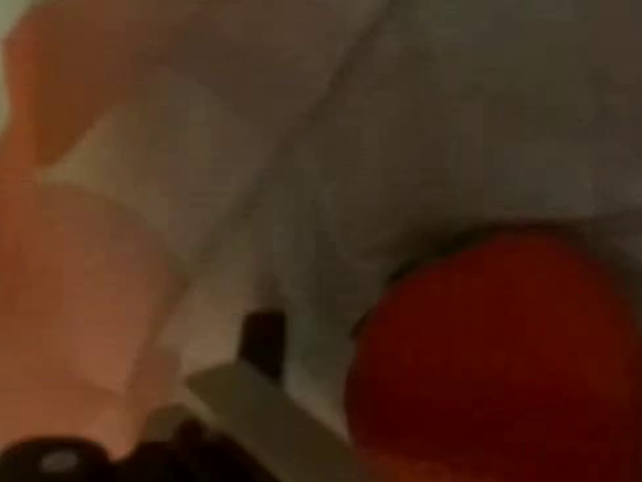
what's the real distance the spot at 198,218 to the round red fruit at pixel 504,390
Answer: 2.3 in
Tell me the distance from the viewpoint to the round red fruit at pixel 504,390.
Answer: 5.4 in
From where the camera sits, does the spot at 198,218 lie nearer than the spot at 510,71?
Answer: Nope
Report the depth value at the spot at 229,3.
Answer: 5.6 in
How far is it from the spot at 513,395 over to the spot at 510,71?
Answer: 1.8 in
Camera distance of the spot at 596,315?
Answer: 5.4 in
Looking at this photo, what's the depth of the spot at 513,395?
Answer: 5.4 in
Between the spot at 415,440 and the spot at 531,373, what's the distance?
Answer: 0.7 in
